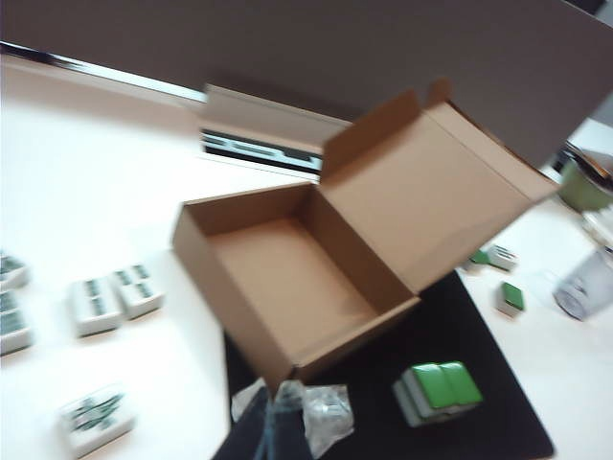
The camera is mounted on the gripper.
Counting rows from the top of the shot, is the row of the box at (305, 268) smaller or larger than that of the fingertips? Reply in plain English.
The row number is smaller for the box at (305, 268).

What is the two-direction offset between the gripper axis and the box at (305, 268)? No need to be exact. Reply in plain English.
The gripper should go 1 centimetre left and 21 centimetres down.

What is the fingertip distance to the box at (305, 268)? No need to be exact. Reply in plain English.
43 centimetres from the fingertips.

